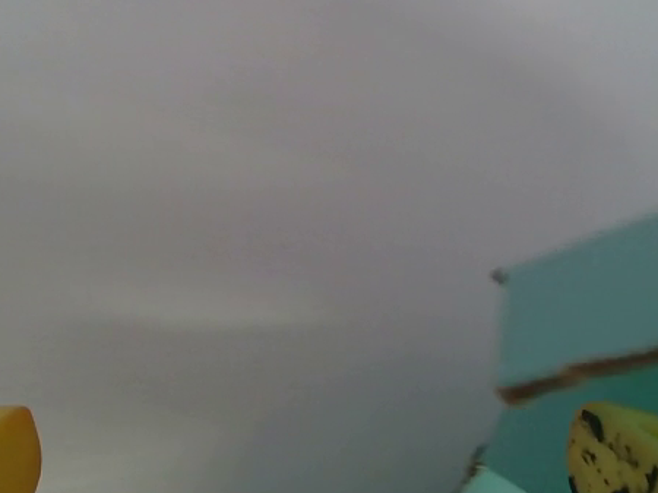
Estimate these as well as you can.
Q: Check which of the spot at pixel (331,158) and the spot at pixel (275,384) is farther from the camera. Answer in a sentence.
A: The more distant is the spot at pixel (331,158).
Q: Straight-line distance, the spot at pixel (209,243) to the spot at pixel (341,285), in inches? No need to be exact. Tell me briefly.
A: Around 2 inches, point to point.
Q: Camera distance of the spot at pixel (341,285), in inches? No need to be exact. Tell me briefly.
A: Around 8 inches.
